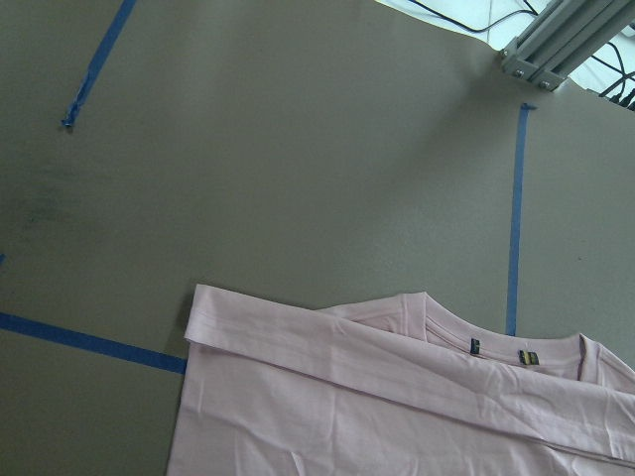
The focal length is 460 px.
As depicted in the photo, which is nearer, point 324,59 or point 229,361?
point 229,361

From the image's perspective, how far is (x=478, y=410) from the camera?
37.1cm

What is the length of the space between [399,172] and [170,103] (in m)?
0.209

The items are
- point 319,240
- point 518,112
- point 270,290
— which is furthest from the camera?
point 518,112

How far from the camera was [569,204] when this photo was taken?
1.538 feet

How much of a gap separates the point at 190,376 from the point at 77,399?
7.1cm

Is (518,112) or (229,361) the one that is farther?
(518,112)

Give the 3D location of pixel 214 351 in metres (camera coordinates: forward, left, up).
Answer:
(0.331, 0.074, -0.080)

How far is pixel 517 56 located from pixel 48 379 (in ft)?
1.671

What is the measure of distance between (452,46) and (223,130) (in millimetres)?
274

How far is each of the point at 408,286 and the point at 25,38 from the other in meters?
0.373

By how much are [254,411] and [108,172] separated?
21.0cm

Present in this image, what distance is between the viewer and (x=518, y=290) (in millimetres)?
420

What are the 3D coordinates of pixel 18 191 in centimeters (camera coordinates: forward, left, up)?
(33.1, 21.6, 3.5)

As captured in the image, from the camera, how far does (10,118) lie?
347mm

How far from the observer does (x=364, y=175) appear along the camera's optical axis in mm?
415

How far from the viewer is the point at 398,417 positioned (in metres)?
0.351

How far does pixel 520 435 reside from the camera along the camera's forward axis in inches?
14.69

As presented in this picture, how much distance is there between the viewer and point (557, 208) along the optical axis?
1.520ft

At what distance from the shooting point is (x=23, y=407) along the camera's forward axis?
0.290 metres

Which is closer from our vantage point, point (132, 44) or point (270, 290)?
point (270, 290)

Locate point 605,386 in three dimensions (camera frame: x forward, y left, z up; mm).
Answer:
(409, -256, -130)

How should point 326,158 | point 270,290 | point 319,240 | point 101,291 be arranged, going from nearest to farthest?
1. point 101,291
2. point 270,290
3. point 319,240
4. point 326,158
